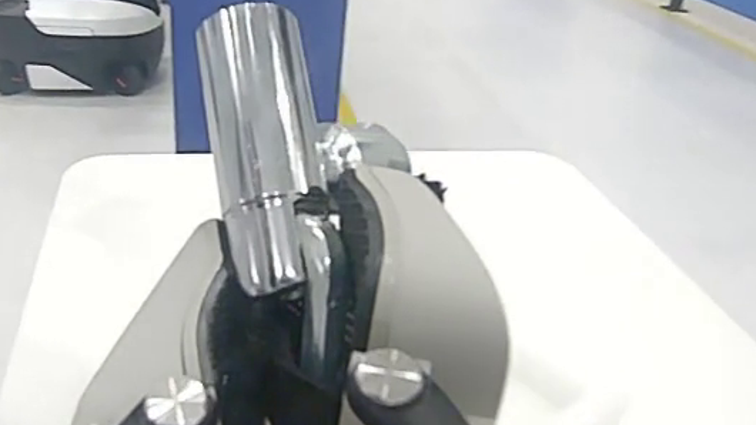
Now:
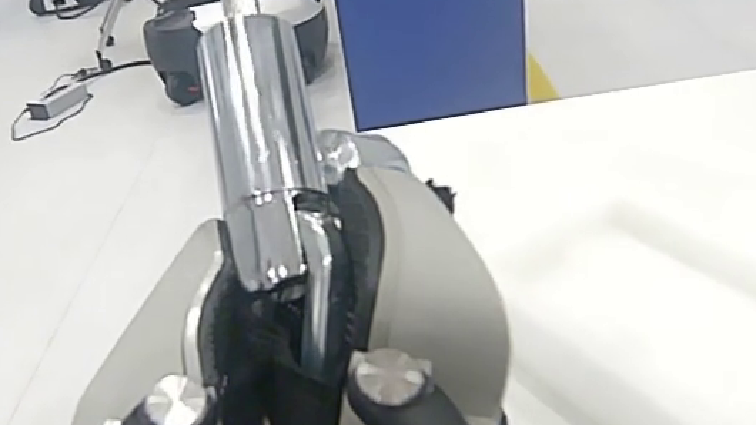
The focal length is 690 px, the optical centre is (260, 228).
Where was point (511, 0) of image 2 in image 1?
[329, 51]
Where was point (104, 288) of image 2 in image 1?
out of view
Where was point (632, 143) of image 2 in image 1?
hidden
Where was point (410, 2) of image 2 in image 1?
hidden
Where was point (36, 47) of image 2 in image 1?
out of view
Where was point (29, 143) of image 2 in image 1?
out of view
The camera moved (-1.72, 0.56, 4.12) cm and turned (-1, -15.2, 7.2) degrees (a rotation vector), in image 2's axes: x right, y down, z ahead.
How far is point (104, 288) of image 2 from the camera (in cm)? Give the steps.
Same point in image 1: out of view, so can't triangulate
Depth ≈ 196.3 cm
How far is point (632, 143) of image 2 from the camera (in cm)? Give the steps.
Same point in image 1: hidden, so can't triangulate
Depth ≈ 62.5 cm
